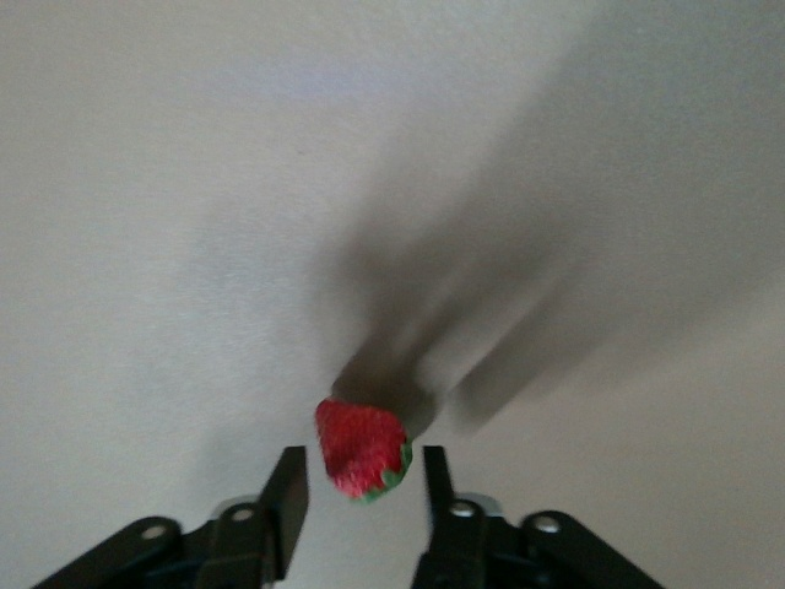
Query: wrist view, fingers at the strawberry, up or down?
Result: up
